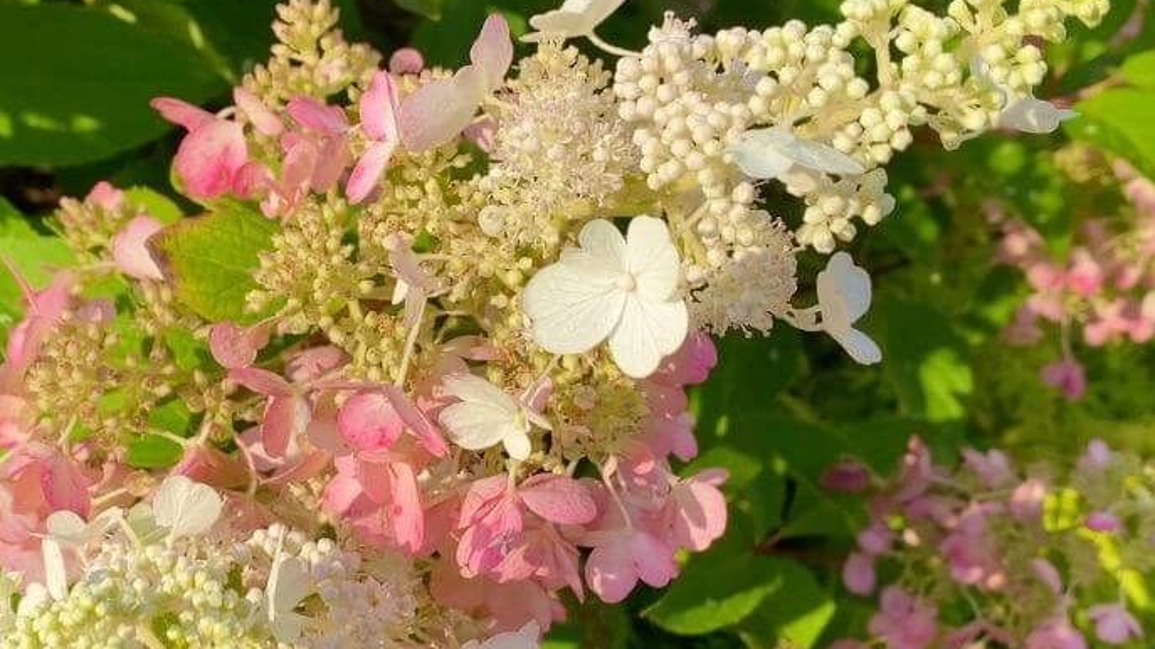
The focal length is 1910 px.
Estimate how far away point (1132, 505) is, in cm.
63.6
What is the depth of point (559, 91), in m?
0.38
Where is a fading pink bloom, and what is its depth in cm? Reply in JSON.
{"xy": [377, 137], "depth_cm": 39.6}
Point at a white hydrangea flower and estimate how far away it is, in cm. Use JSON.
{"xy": [612, 296], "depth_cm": 36.5}
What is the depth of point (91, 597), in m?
0.36
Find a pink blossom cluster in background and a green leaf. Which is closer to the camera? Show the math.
Pink blossom cluster in background: at (989, 569), depth ≈ 63.1 cm
Green leaf: at (49, 81), depth ≈ 55.7 cm
Compare the depths: 55.7 < 63.1
Closer: green leaf
